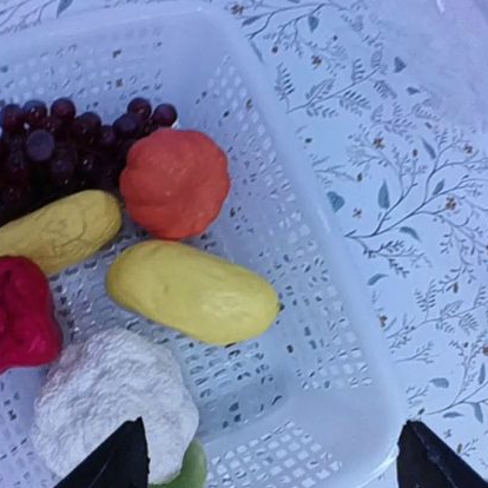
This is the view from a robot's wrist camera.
1. If your eyes travel up the frame, which of the white cauliflower at (109, 399) or the orange fruit at (175, 182) is the final one they meet?
1: the white cauliflower
2: the orange fruit
2
2. If I poke the left side of the red pepper at (1, 314), as seen in the image, does it move closer to the white cauliflower at (109, 399)?
1: yes
2: no
1
3. If the robot pushed the orange fruit at (175, 182) sideways toward the red pepper at (1, 314), would it push to the right or left, as seen by the camera?
1: right
2: left
2
4. Would a person facing the camera need to reach to their right to get the white cauliflower at (109, 399)?
1: yes
2: no
1
